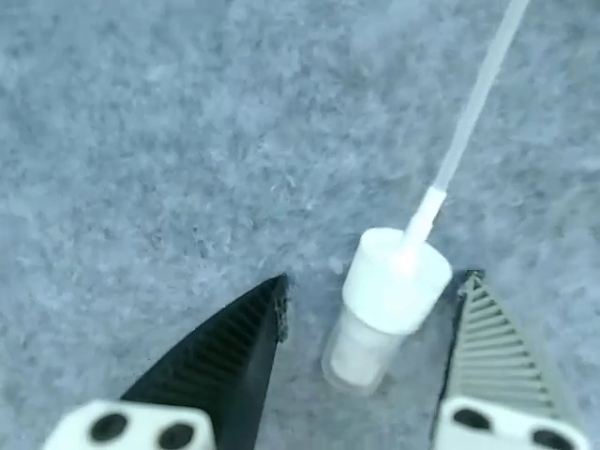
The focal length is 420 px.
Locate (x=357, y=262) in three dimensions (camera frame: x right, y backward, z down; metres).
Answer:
(0.014, -0.102, 0.009)

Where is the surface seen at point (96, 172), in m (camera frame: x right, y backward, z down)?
(-0.053, -0.110, -0.014)

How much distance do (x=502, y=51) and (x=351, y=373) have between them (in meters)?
0.085

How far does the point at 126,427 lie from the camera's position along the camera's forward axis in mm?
73

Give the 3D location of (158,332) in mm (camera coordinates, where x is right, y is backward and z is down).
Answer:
(-43, -131, 33)

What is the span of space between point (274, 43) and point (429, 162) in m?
0.046

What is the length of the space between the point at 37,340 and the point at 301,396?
3.38 inches

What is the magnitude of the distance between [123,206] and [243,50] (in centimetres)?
5.2

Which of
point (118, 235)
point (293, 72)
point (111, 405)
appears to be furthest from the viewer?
point (118, 235)

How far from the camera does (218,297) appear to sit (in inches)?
4.88

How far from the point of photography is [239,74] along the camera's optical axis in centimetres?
9.8

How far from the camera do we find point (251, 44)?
9.5cm

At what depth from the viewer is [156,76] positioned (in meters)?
0.100

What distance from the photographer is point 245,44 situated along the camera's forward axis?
9.5 centimetres

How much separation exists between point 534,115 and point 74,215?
119 mm

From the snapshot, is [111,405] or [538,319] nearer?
[111,405]

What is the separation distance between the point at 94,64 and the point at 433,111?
0.262ft

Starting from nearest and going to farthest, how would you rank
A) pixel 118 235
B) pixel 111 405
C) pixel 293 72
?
pixel 111 405 < pixel 293 72 < pixel 118 235

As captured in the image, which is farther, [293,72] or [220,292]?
[220,292]

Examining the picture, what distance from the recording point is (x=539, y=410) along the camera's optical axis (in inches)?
2.97

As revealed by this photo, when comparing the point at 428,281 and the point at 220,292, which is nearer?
the point at 428,281

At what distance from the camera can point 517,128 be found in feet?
0.327

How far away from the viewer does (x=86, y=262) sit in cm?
12.2
